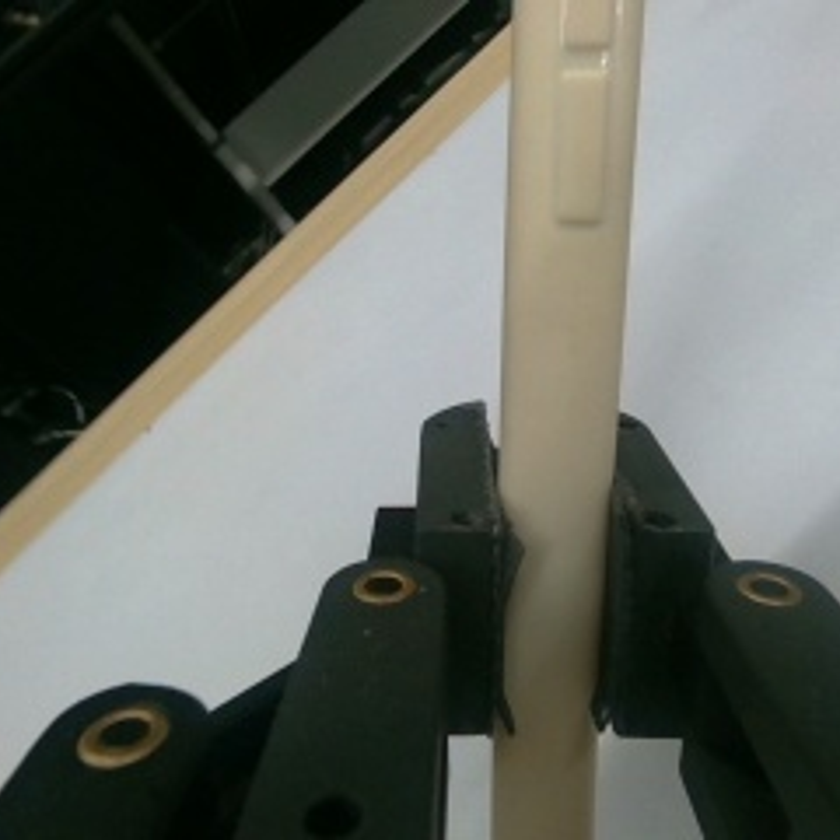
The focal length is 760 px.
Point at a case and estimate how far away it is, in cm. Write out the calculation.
Location: (568, 316)
Edge pixels: (502, 417), (614, 421)
Size in the image = √((614 - 502)² + (421 - 417)²) = 112 px
Physical size ≈ 1.2 cm
Distance = focal length × physical size / size in the image = 760 × 1.2 / 112 = 8.1 cm
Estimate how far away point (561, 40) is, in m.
0.08
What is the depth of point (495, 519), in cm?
8.1
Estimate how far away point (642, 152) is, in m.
0.31
